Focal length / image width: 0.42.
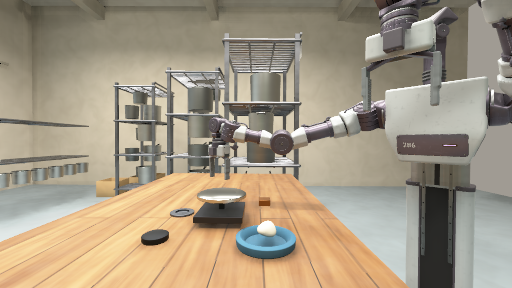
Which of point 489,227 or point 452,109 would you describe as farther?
point 489,227

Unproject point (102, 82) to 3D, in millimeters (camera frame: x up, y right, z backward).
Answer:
(1465, -3658, -5341)

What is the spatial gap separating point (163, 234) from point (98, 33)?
21.388ft

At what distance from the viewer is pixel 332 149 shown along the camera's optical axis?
5.356m

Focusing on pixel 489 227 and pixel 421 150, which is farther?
pixel 489 227

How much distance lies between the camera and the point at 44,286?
0.430m

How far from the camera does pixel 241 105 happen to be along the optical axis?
7.214 feet

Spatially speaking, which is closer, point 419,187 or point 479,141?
point 479,141

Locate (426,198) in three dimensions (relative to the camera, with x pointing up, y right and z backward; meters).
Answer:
(-0.212, 0.664, -0.873)

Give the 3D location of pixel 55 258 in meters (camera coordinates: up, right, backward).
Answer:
(-0.272, -0.475, -0.532)

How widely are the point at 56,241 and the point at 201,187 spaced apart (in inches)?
29.64

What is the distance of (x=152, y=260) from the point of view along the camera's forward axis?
1.723 ft

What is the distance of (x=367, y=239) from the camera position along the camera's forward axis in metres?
2.465

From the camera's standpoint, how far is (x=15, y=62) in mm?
4972

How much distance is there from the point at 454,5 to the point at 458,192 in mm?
6797

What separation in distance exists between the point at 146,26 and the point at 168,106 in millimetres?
3567

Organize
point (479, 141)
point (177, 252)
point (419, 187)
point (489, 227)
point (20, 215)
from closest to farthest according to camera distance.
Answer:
point (177, 252)
point (479, 141)
point (419, 187)
point (489, 227)
point (20, 215)

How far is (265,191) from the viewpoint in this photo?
1.242m

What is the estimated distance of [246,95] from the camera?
534.0 cm

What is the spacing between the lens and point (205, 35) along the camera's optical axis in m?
5.319

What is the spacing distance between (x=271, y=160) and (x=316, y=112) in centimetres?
352.6

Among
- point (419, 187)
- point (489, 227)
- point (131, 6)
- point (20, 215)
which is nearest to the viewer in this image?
point (419, 187)

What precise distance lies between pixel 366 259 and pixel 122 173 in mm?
5968
